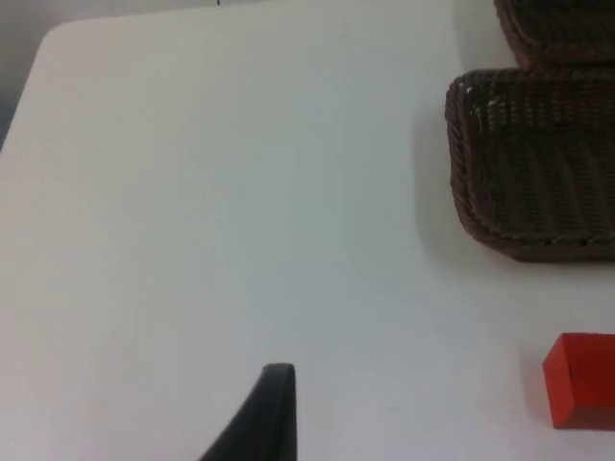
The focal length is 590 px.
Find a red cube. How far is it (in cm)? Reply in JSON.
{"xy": [581, 379], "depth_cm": 36.3}
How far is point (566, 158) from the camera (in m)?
0.516
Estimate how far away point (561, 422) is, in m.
0.381
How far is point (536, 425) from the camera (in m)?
0.397
